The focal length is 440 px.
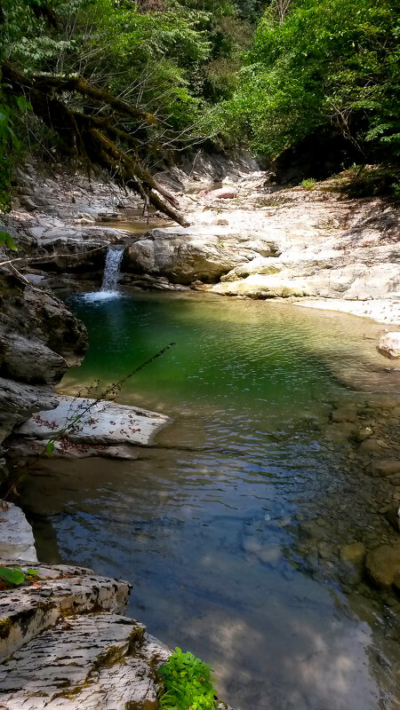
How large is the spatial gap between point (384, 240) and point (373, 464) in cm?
1029

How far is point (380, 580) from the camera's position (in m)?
3.74

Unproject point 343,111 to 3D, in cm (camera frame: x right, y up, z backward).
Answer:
(587, 998, -1812)

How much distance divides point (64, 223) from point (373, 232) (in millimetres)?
11827

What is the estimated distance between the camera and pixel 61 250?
14.2m

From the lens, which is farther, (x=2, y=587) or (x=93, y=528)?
(x=93, y=528)

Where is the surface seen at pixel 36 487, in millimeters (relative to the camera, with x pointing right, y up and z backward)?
(-1871, -1516, -5055)

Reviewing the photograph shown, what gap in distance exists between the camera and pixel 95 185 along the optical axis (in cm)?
2539

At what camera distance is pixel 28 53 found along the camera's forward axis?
35.1ft

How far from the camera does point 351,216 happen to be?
615 inches

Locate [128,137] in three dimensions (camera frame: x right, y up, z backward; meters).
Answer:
(-0.85, 2.59, -5.25)

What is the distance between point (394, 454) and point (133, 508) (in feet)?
10.8

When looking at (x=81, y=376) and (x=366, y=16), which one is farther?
(x=366, y=16)

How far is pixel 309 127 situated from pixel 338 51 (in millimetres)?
3405

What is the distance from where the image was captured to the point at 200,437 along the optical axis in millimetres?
6223

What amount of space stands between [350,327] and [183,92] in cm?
1994

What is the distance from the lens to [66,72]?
5957 mm

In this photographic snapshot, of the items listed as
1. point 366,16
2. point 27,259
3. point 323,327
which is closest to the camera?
point 27,259

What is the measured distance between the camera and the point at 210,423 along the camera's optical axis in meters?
6.62

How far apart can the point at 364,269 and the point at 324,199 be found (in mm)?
6857

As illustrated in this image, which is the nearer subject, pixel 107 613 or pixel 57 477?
pixel 107 613

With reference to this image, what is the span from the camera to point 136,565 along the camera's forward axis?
13.1 feet

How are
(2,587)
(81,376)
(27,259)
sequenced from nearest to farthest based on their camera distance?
(2,587)
(27,259)
(81,376)
